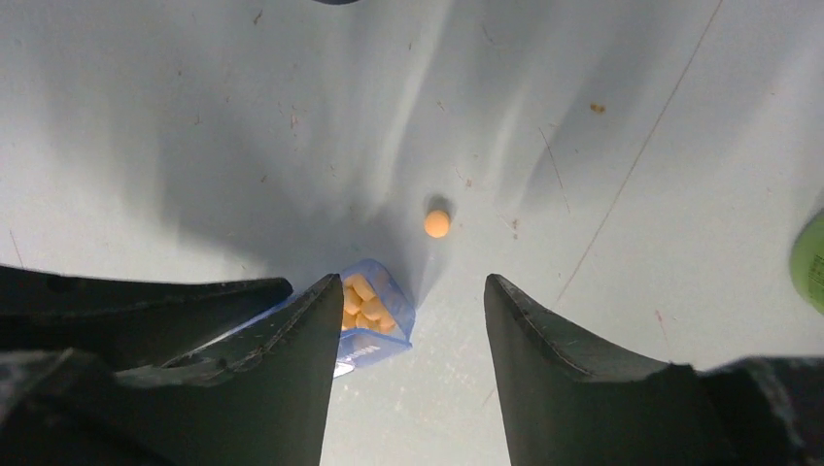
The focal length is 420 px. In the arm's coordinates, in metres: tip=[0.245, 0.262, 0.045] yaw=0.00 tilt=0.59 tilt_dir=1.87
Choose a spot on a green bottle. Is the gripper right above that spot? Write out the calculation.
Green bottle: pixel (799, 262)
Spot straight below the gripper: (428, 251)
Offset right in the image ≈ 0.136 m
Offset up in the image ≈ 0.007 m (measured in the arm's xy plane; from this camera angle, the point appears below the landing spot)
Image right, in the arm's axes = (cos(yaw), sin(yaw)) = (cos(0.00), sin(0.00)) = (1.000, 0.000)
Image up, in the arm's axes = (-sin(yaw), cos(yaw)) = (0.000, 1.000)
Move = offset right × image right + offset up × image up = 0.136 × (1.000, 0.000) + 0.007 × (0.000, 1.000) = (0.136, 0.007) m
New position = tip + move = (0.245, 0.262) + (0.136, 0.007) = (0.381, 0.269) m
Length of the move = √(0.136² + 0.007²) = 0.136 m
Lined up (within 0.02 m)? 0.136 ≥ 0.02, so no
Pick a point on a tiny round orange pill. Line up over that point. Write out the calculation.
Tiny round orange pill: pixel (436, 223)
Spot straight below the gripper: (428, 251)
Offset right in the image ≈ 0.004 m
Offset up in the image ≈ 0.014 m
Image right, in the arm's axes = (cos(yaw), sin(yaw)) = (cos(0.00), sin(0.00)) = (1.000, 0.000)
Image up, in the arm's axes = (-sin(yaw), cos(yaw)) = (0.000, 1.000)
Move = offset right × image right + offset up × image up = 0.004 × (1.000, 0.000) + 0.014 × (0.000, 1.000) = (0.004, 0.014) m
New position = tip + move = (0.245, 0.262) + (0.004, 0.014) = (0.249, 0.276) m
Length of the move = √(0.004² + 0.014²) = 0.015 m
Lined up before the move (within 0.02 m)? 0.015 < 0.02, so yes
